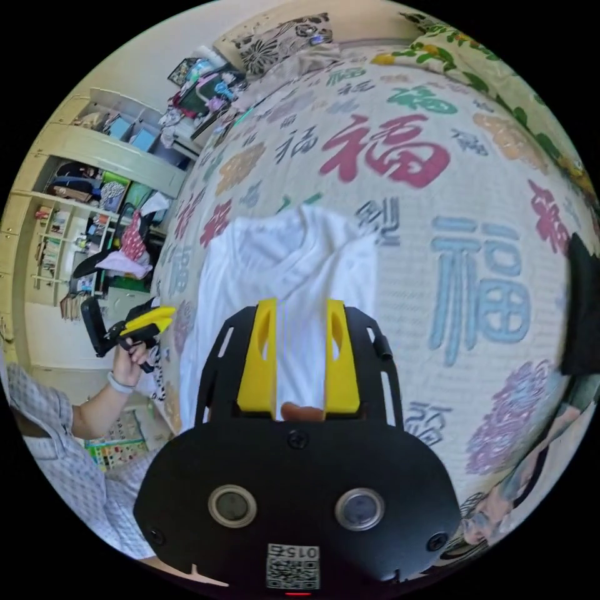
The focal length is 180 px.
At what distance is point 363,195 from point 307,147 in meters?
0.163

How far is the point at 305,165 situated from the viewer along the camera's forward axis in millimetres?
224

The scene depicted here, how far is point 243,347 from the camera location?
8.2 centimetres

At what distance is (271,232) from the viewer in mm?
235

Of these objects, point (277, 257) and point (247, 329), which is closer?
point (247, 329)

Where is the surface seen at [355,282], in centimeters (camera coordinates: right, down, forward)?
(5.3, -2.2, 16.7)

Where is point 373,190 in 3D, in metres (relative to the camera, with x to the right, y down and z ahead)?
(0.082, -0.129, 0.167)

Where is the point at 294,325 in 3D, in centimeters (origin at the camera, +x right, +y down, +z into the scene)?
(-0.8, 2.3, 19.6)

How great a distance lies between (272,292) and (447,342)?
19.6cm

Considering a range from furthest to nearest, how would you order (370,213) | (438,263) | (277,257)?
(277,257) → (370,213) → (438,263)

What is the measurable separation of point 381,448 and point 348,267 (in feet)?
0.511

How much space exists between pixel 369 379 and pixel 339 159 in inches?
10.57

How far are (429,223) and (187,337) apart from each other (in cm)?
45.8

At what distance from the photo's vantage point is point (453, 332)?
116mm

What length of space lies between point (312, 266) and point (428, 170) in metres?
0.179

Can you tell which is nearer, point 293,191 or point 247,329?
point 247,329

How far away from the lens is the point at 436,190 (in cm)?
12.8

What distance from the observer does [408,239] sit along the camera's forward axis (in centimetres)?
14.5

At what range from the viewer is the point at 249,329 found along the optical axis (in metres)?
0.091

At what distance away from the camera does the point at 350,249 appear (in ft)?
0.565

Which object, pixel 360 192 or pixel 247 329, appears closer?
pixel 247 329

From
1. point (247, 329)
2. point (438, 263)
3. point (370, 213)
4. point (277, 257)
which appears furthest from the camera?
point (277, 257)

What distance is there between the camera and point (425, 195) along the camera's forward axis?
13.5 centimetres
